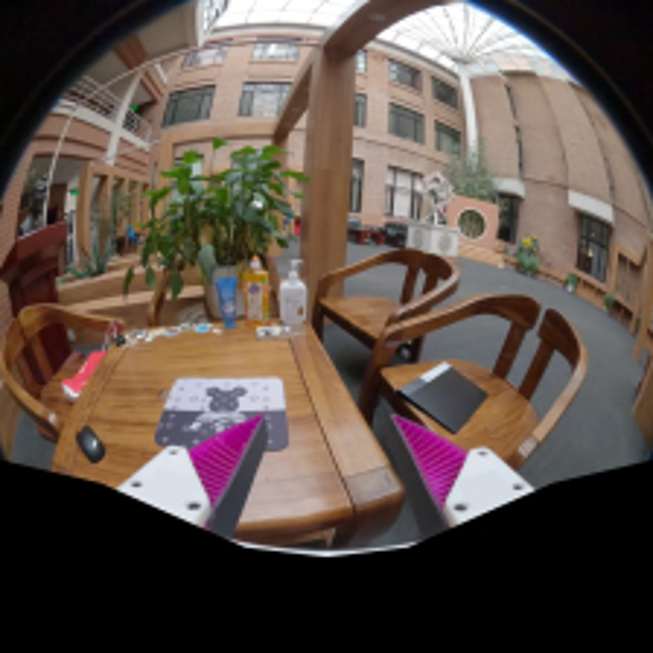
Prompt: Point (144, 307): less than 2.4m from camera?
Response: yes

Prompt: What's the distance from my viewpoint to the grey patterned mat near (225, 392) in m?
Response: 0.50m

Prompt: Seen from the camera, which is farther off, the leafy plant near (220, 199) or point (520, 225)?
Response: point (520, 225)

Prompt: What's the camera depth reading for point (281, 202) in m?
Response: 1.03m

